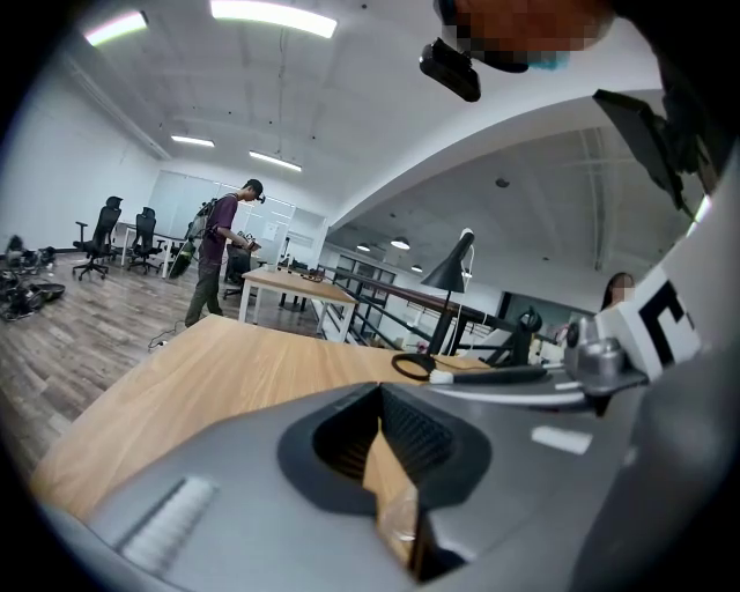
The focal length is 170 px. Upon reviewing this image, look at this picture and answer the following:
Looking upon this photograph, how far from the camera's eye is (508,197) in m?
2.546

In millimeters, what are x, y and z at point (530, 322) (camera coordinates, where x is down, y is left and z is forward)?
(172, -1010, 896)

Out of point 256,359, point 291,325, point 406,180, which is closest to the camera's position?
point 256,359

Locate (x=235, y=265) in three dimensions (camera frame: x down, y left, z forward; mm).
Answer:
(-526, 2415, 2581)

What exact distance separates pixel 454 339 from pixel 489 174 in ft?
9.857

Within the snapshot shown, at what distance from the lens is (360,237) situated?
5.614 metres

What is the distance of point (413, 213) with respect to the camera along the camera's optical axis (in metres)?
4.470

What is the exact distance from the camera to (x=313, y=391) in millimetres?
299

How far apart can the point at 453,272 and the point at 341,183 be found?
485.5cm

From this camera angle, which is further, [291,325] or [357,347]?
[291,325]

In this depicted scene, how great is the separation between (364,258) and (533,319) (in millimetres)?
5380

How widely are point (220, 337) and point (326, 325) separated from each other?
216.1 cm

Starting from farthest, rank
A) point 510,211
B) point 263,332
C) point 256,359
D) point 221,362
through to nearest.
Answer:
point 510,211, point 263,332, point 256,359, point 221,362

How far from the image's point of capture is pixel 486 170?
7.211 ft

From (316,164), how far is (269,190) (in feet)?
4.273

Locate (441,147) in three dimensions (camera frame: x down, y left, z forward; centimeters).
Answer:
(-116.0, -53.2, 107.5)

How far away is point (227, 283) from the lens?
316.2 cm

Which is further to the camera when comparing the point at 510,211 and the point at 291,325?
the point at 510,211

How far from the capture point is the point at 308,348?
1.498ft

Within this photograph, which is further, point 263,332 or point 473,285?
point 473,285

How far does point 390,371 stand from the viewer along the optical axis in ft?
1.549

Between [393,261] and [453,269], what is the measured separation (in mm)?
5539

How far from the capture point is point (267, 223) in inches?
147.33
